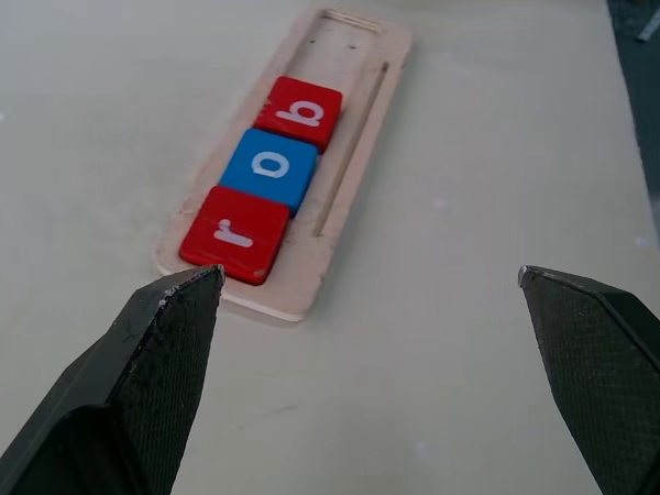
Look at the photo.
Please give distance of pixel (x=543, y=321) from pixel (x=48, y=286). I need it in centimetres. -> Approximately 15.4 cm.
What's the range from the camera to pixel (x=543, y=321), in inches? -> Approximately 3.6 in.
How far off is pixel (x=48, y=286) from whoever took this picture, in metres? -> Approximately 0.149 m.
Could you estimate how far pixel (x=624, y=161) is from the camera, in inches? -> Approximately 8.1 in.
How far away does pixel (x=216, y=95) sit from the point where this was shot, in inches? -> Approximately 7.8 in.
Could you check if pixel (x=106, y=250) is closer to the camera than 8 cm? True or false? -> False.
